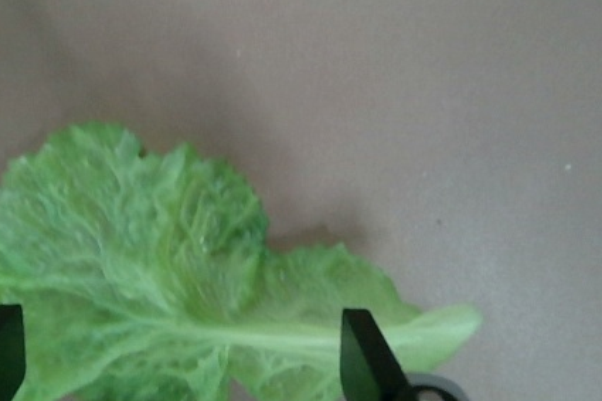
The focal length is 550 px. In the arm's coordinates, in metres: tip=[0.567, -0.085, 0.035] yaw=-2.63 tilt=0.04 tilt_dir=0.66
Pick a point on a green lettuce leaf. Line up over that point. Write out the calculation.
Green lettuce leaf: at (139, 267)
Spot straight below the gripper: (194, 283)
Gap right in the picture ≈ -0.018 m
Gap up in the picture ≈ 0.008 m
Picture right, in the arm's axes = (cos(yaw), sin(yaw)) = (cos(-2.63), sin(-2.63)) = (-0.872, -0.490)
Picture up, in the arm's axes = (-sin(yaw), cos(yaw)) = (0.490, -0.872)
Move = gap right · picture right + gap up · picture up = -0.018 · (-0.872, -0.490) + 0.008 · (0.490, -0.872) = (0.020, 0.002) m
New position = tip + move = (0.567, -0.085) + (0.020, 0.002) = (0.587, -0.083) m
Length of the move = √(0.020² + 0.002²) = 0.02010 m
Lined up already (within 0.02 m)? 0.02010 ≥ 0.02, so no
